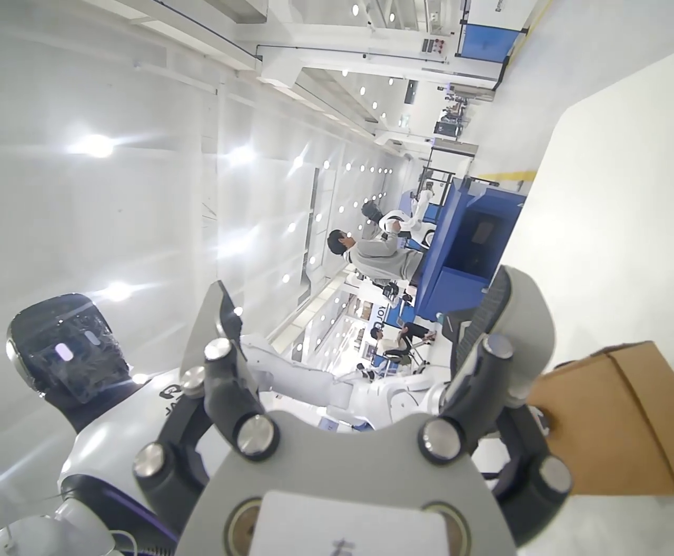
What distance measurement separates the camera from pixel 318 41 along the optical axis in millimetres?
3996

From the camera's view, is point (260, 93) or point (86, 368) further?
point (260, 93)

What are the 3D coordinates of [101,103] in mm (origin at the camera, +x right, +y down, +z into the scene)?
(-2764, -1820, 2553)

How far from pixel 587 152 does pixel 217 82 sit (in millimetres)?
4768

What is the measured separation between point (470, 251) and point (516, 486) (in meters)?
1.335

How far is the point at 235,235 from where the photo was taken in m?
4.411

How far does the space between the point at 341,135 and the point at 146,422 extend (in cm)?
718.5

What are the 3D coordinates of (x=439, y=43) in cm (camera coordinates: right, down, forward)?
(161.3, -381.6, 418.5)

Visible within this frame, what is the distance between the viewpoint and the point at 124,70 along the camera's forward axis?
104.83 inches

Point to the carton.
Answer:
(606, 416)

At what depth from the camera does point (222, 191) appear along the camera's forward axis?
13.323ft

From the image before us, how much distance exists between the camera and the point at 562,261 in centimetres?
41.2

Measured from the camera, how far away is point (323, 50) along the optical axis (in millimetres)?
4076

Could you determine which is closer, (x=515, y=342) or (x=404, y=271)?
(x=515, y=342)

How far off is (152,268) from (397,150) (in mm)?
6059

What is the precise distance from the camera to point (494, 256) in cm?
113.9

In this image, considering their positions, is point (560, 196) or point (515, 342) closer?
point (515, 342)

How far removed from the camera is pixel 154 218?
326.2cm
